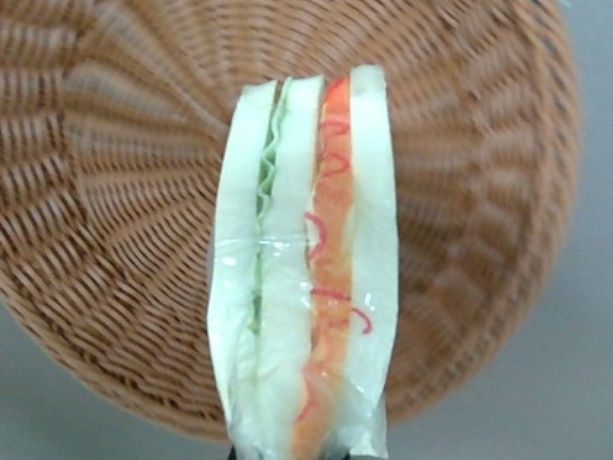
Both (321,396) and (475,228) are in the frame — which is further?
(475,228)

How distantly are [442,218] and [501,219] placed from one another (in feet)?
0.111

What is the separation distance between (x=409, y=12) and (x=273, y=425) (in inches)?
8.36

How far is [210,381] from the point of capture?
31.0cm

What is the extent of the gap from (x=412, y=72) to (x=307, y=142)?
132mm

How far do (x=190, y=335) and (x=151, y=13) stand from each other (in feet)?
0.562

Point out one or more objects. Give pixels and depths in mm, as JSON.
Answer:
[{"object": "sandwich", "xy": [301, 327], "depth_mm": 133}, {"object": "basket", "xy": [92, 111], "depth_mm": 309}]

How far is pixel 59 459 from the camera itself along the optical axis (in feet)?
1.268

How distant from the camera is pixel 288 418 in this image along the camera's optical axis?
0.405ft

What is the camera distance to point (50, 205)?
314 mm

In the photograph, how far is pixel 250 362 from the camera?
13.1 cm

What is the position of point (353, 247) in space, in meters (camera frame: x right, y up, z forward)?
(0.012, -0.005, 0.143)

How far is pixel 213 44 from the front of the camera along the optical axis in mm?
291

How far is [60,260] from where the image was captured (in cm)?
31.2

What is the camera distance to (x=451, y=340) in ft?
0.870

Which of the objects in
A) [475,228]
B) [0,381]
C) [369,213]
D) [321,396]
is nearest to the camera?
[321,396]

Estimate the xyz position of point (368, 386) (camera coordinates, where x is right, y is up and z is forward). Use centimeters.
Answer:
(1.4, -3.6, 12.9)

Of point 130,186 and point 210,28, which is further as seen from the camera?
point 130,186
